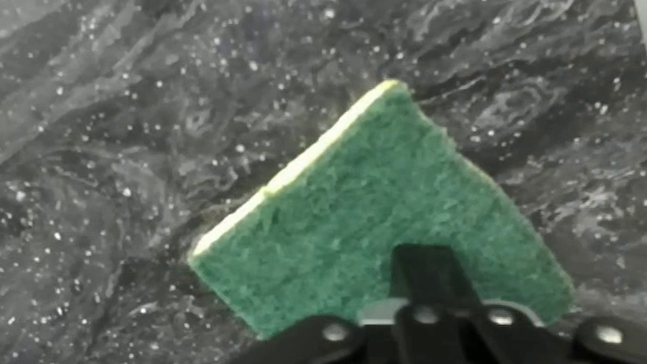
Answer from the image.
**What distance is the dark speckled countertop @ (11, 109) from the camera at?
[A] 17.2cm
[B] 8.6cm**
A

**How far is the spot at (104, 77) from the spot at (338, 197)?
[A] 6.9cm
[B] 14.6cm**
A

**Could you tell me how far apart the sponge @ (347, 208) and the dark speckled countertop @ (11, 109) really are?
[A] 9.3cm
[B] 32.9cm
[C] 17.4cm
[D] 61.9cm**
A

**What's the distance from my viewpoint to the sponge @ (347, 208)?
[A] 47.5cm
[B] 17.1cm
[C] 28.5cm
[D] 79.1cm**
B

**Work out how far the spot at (257, 183) is from the camera's viewpoint.
[A] 25.6cm
[B] 8.7cm
[C] 17.9cm
[D] 12.5cm**
C

**What's the distance from my viewpoint to the spot at (130, 220)?
[A] 35.3cm
[B] 69.1cm
[C] 18.0cm
[D] 135.3cm**
C

**Guess how far the spot at (338, 197) is from the lens.
[A] 67.2cm
[B] 17.0cm
[C] 33.8cm
[D] 133.3cm**
B

